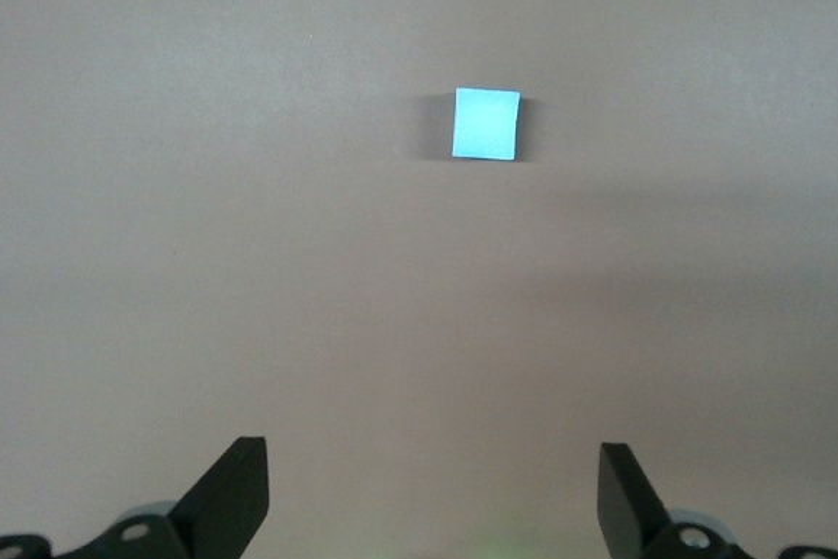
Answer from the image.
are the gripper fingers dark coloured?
yes, both gripper fingers are black.
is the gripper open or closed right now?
the gripper is open, with its fingers spread wide apart.
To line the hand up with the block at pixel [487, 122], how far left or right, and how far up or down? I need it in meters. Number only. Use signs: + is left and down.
-0.03, -0.16
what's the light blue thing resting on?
it's resting on a plain greyish surface.
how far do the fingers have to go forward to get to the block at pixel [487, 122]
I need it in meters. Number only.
0.37
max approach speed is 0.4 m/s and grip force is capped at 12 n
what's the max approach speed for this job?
0.4 m/s
